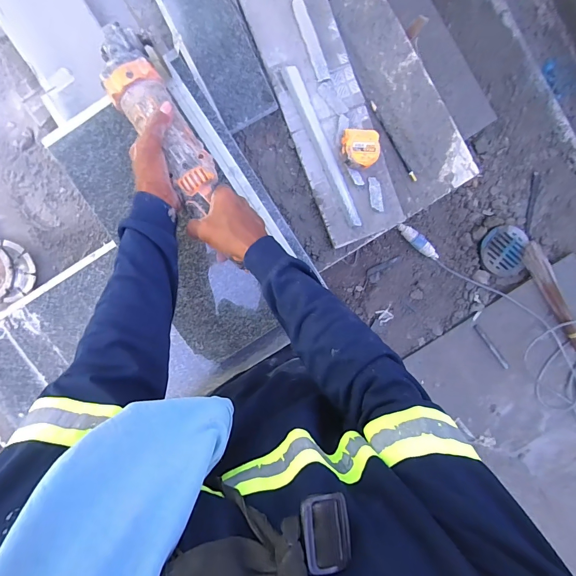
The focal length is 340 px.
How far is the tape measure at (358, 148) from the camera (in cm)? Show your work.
Edges: (341, 148), (380, 148)
Physical size: about 6.5 cm
Apparent size = 380 - 341 = 39 px
Distance = focal length * physical size / apparent size = 340 * 6.5 / 39 = 56.7 cm
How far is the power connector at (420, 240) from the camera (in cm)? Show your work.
Edges: (401, 224), (436, 259)
Physical size: about 19.8 cm
Apparent size = sqrt((436 - 401)^2 + (259 - 224)^2) = 49 px
Distance = focal length * physical size / apparent size = 340 * 19.8 / 49 = 137.4 cm
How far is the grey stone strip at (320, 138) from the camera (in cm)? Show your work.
Edges: (286, 65), (356, 227)
Physical size: about 28.6 cm
Apparent size = sqrt((356 - 286)^2 + (227 - 65)^2) = 176 px
Distance = focal length * physical size / apparent size = 340 * 28.6 / 176 = 55.2 cm
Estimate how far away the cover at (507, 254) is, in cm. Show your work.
Edges: (504, 224), (504, 278)
Physical size: about 21.0 cm
Apparent size = 278 - 224 = 54 px
Distance = focal length * physical size / apparent size = 340 * 21.0 / 54 = 132.2 cm
